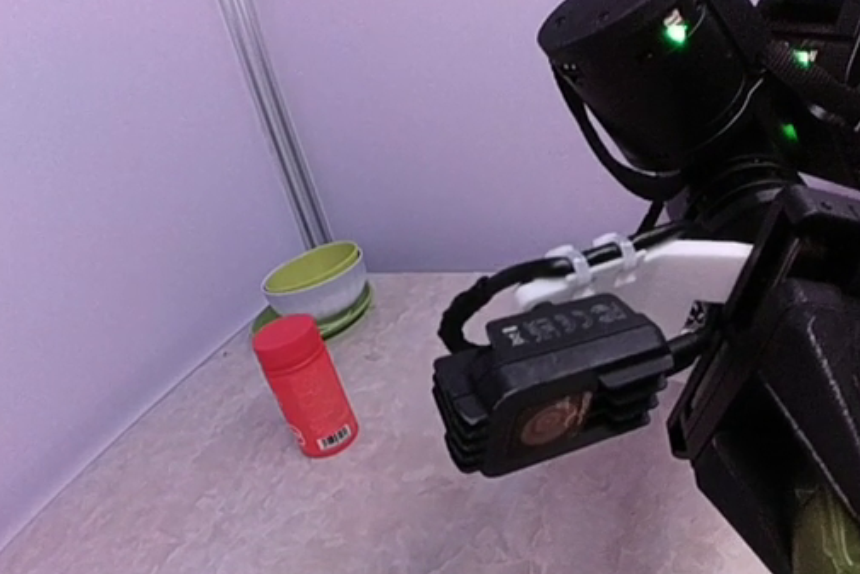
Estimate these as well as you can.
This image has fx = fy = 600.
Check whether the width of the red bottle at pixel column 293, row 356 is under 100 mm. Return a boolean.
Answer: True
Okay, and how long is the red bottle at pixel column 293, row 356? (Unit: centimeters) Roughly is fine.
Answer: 11 cm.
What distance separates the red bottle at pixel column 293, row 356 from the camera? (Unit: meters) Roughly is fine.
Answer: 0.43 m.
